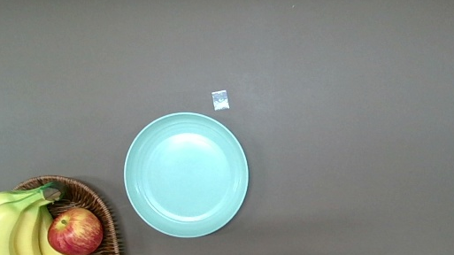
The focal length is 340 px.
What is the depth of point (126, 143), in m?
0.57
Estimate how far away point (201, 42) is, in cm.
54.9
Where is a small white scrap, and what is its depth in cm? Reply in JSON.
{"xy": [219, 96], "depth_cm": 55.4}
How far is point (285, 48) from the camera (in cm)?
54.2
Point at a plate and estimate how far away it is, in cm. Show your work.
Pixel: (185, 169)
Edge pixels: (124, 174), (248, 174)
Span in the image = 248 - 124 = 124 px
Real span ≈ 19.8 cm
Depth = focal length · real span / span in the image = 340 · 19.8 / 124 = 54.3 cm
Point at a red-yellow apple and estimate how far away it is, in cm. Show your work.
Pixel: (75, 231)
Edge pixels: (49, 231), (102, 231)
Span in the image = 102 - 49 = 53 px
Real span ≈ 7.7 cm
Depth = focal length · real span / span in the image = 340 · 7.7 / 53 = 49.4 cm
